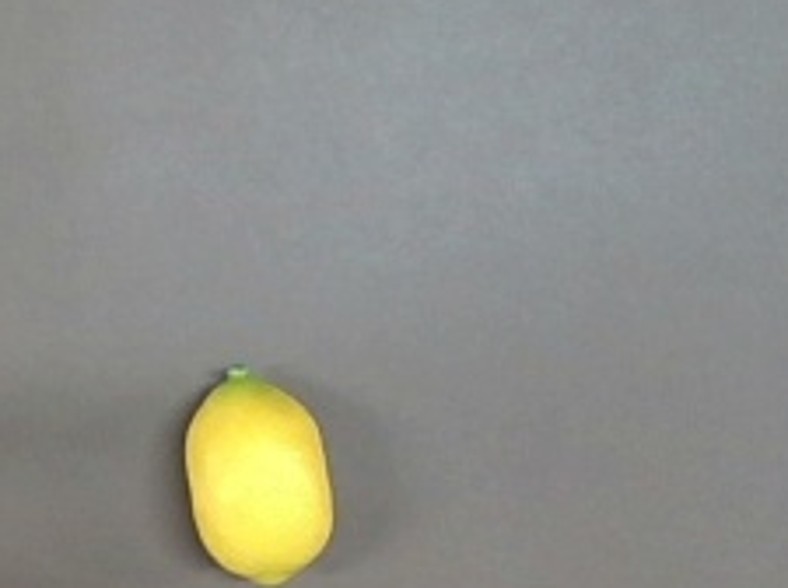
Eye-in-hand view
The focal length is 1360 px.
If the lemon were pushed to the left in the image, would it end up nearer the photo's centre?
no
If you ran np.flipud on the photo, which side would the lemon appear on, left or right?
left
